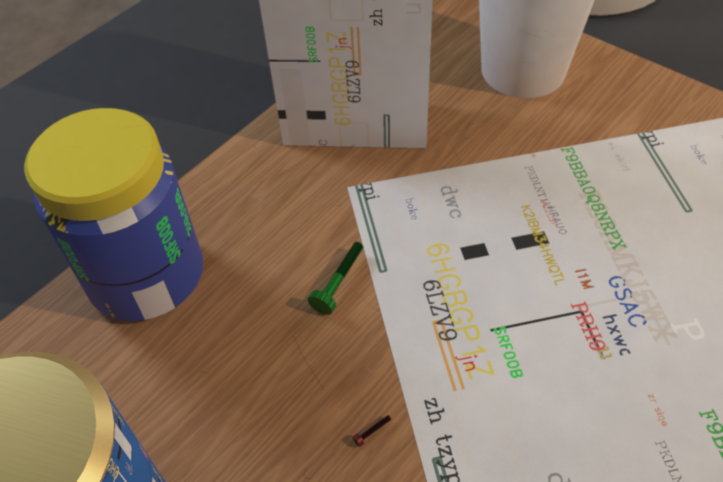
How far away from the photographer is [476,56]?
20.03 inches

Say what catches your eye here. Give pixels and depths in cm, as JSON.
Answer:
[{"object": "bolt", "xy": [324, 297], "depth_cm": 38.1}]

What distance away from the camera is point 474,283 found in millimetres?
398

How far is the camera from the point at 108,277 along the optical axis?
35.5 centimetres

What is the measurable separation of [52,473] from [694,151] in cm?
38.4

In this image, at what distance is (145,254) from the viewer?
35.1 centimetres

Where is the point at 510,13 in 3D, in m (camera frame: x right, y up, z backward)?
(0.083, 0.128, -0.431)

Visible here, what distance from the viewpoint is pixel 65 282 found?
0.409m

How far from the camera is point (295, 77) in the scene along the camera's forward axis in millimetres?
422

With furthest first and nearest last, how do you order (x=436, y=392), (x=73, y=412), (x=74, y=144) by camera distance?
(x=436, y=392) > (x=74, y=144) > (x=73, y=412)

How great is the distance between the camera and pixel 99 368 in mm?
376

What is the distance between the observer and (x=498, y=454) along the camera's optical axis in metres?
0.342

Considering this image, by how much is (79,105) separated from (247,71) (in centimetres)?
11.0

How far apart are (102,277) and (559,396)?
0.721ft

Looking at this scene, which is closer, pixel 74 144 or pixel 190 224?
pixel 74 144

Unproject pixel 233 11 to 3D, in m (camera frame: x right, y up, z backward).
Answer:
(-0.091, 0.164, -0.550)

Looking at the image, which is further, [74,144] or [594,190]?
[594,190]

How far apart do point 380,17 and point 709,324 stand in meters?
0.223
